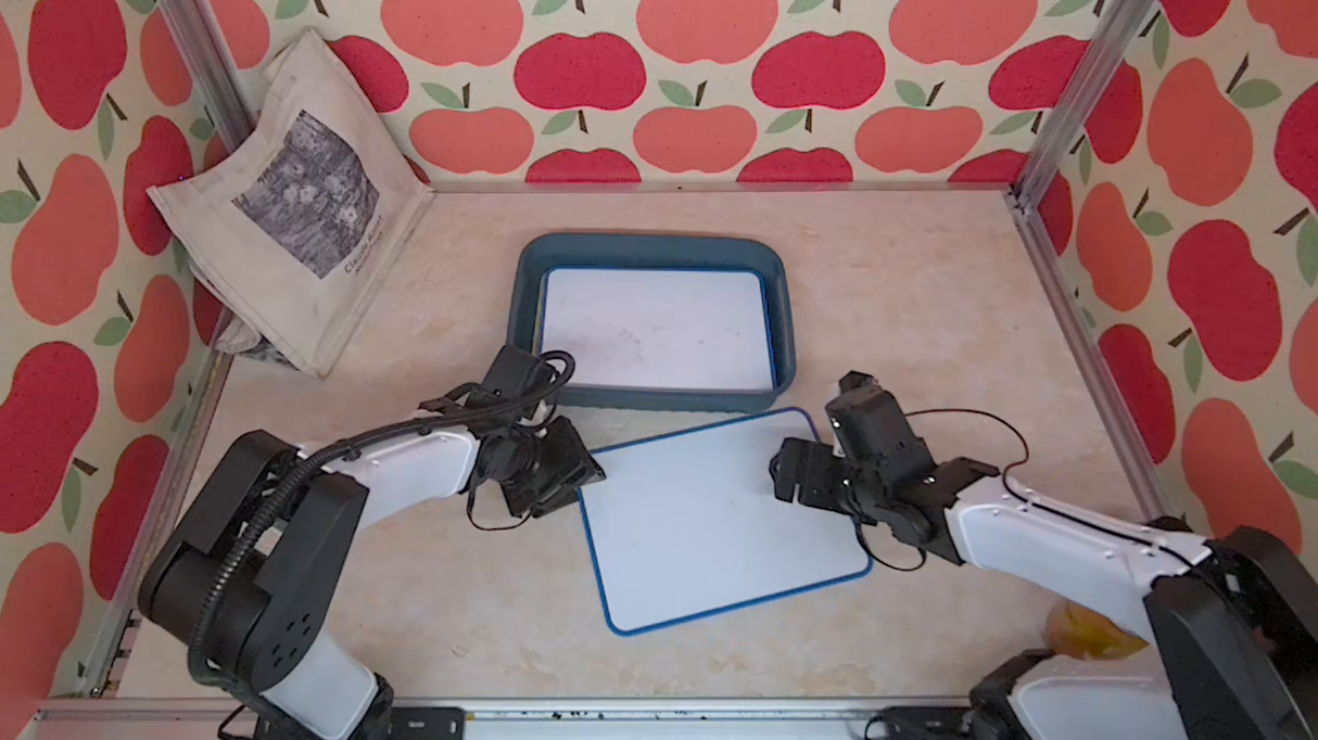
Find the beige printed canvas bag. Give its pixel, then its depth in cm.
(290, 239), 104.1 cm
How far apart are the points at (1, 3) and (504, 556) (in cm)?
72.7
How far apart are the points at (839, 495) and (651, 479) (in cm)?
23.9
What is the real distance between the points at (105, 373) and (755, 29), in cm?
89.4
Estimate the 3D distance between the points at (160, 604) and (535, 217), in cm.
80.7
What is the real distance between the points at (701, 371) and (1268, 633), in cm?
61.0
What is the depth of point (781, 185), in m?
1.26
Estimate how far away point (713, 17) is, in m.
1.06
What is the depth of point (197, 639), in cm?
45.8
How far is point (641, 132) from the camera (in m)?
1.21
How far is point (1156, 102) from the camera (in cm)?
99.3
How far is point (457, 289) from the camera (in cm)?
111.1
